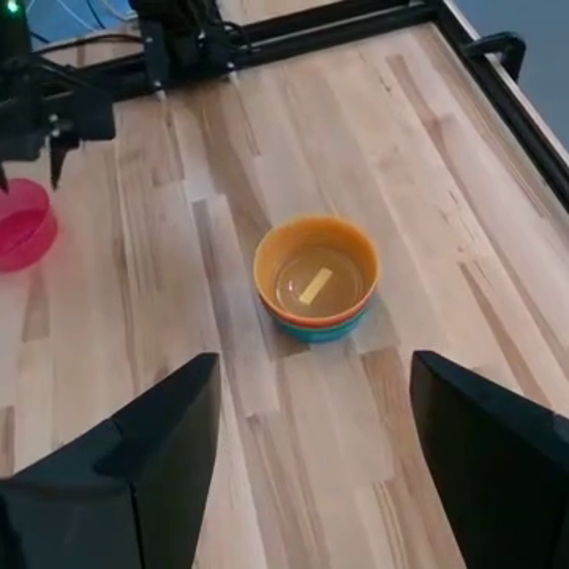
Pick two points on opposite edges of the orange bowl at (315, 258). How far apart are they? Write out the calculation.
Real size: about 12.5 cm
Opposite edges: (255, 271), (378, 271)
Size in pixels = 378 - 255 = 123 px
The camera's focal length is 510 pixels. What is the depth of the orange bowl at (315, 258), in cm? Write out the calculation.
Depth = focal length * real size / size in pixels = 510 * 12.5 / 123 = 51.8 cm
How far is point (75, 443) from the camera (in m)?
0.068
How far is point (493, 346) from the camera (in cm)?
50.7
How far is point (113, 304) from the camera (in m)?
0.581
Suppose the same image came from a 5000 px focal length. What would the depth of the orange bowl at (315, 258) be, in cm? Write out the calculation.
Depth = focal length * real size / size in pixels = 5000 * 12.5 / 123 = 508.1 cm
